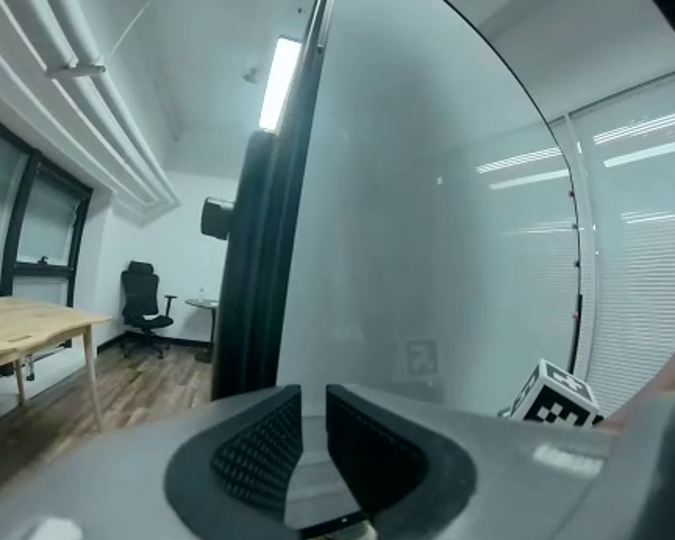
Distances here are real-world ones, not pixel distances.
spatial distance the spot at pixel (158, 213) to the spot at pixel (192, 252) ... 0.98 meters
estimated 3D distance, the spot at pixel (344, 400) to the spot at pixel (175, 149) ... 5.07 meters
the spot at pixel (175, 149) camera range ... 3.49 meters
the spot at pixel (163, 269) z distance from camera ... 3.52 meters
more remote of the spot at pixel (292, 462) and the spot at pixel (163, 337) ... The spot at pixel (163, 337)
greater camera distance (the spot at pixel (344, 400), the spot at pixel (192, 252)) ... The spot at pixel (192, 252)
